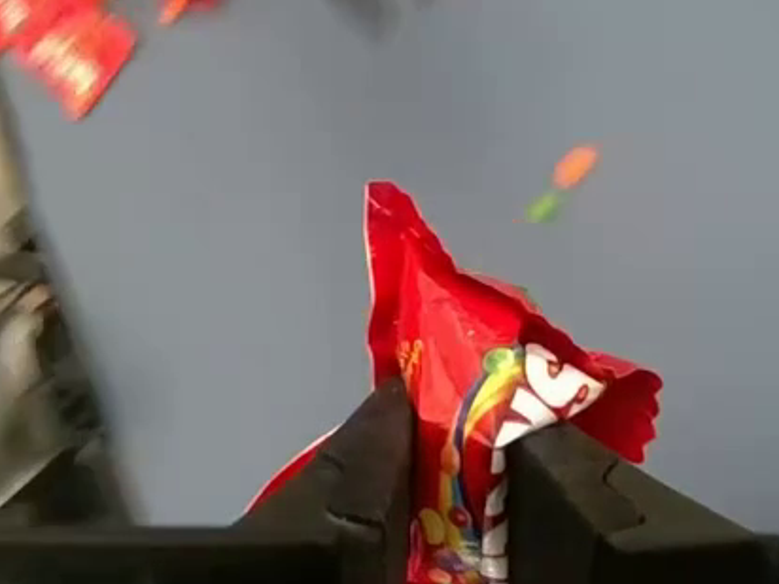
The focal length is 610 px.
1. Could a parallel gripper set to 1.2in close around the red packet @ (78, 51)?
no
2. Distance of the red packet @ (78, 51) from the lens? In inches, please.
18.3in, roughly.
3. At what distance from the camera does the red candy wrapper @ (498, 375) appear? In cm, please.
Roughly 8.7cm.
